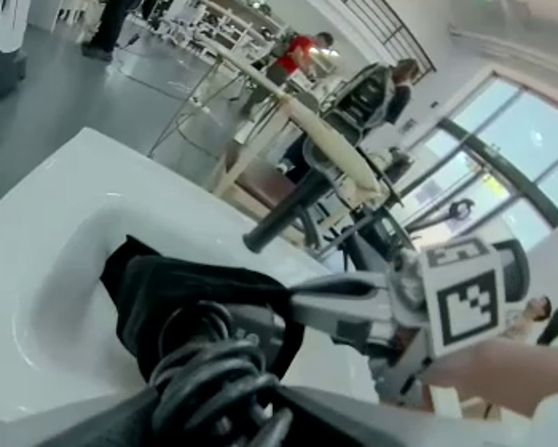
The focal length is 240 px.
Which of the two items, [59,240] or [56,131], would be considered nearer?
[59,240]

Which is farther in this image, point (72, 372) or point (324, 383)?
point (324, 383)

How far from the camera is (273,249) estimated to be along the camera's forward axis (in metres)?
0.49

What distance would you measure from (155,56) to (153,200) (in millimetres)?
3443

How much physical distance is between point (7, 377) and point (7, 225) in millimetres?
156

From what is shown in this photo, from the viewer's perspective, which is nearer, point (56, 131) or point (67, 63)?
point (56, 131)

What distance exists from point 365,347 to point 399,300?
0.178 feet

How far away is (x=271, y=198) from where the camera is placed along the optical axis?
0.79m

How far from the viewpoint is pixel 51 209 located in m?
0.20

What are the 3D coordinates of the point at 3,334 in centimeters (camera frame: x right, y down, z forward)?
(-21.5, 8.1, 9.7)

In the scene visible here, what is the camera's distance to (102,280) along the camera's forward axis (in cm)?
27.5

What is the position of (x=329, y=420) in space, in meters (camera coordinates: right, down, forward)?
(0.019, 0.059, 0.062)

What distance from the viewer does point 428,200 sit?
4.72 metres

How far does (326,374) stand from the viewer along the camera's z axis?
1.446 feet

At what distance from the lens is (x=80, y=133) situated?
0.989ft

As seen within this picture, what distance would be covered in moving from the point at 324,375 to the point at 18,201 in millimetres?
579

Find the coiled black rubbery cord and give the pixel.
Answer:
(212, 364)

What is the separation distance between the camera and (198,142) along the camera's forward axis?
1766 millimetres
